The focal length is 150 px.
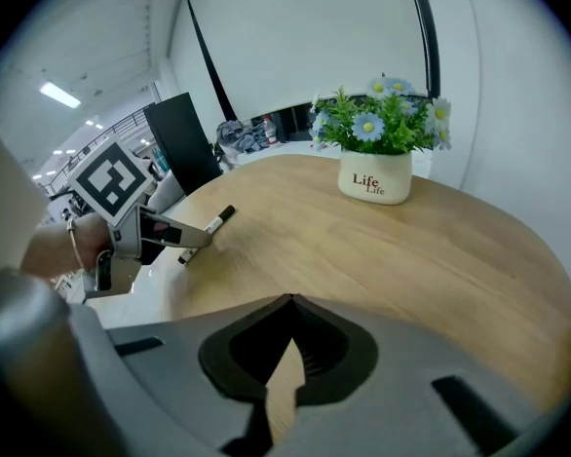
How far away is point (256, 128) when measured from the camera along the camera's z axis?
3.365 feet

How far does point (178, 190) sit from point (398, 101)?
99.00 inches

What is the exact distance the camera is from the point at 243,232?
0.24m

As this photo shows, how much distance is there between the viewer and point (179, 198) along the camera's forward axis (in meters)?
1.92

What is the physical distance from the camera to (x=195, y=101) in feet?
3.82

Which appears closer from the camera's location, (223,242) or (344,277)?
(344,277)

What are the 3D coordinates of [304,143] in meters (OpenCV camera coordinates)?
(0.117, -0.538, 0.849)

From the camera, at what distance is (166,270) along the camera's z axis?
224 mm

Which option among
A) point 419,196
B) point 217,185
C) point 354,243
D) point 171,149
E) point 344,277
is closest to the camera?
point 344,277

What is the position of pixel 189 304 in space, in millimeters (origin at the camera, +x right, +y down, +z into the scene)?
(-127, 100, 165)

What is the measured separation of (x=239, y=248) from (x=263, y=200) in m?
0.13

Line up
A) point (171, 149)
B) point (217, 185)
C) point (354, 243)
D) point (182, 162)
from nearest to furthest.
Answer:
1. point (354, 243)
2. point (217, 185)
3. point (171, 149)
4. point (182, 162)

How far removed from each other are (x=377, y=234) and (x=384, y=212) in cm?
4.8

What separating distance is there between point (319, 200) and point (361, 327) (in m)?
0.22

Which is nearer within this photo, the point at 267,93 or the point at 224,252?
the point at 224,252

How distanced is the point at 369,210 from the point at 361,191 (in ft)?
0.11

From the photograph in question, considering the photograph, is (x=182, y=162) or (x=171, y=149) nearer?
(x=171, y=149)

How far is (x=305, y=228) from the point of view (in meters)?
0.21

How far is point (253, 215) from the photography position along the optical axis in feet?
0.89

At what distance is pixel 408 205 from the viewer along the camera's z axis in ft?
0.62

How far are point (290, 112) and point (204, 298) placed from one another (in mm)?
1159

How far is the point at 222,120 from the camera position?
53.78 inches

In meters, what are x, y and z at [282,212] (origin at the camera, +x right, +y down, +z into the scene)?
(-0.006, -0.027, 0.255)
